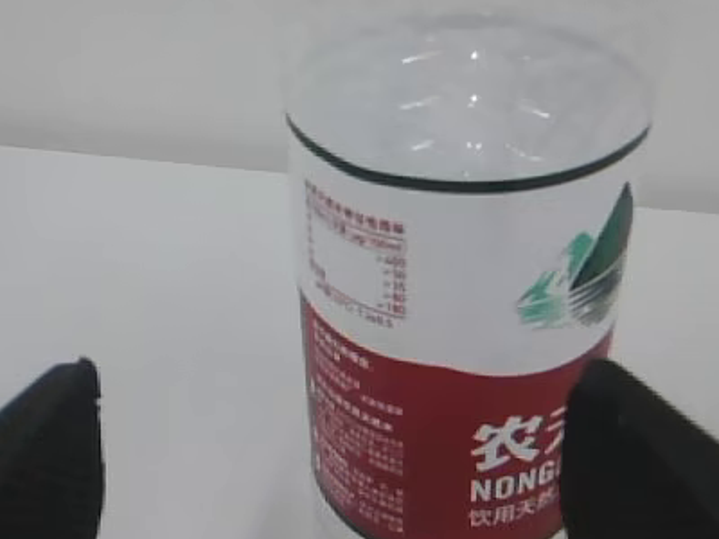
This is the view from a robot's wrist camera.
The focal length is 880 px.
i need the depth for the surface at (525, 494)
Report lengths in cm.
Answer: around 17.3 centimetres
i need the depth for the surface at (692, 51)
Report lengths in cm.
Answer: around 32.4 centimetres
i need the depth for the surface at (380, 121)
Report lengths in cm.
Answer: around 13.8 centimetres
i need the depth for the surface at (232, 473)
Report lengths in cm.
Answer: around 24.7 centimetres
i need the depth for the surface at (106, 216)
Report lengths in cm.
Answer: around 35.4 centimetres
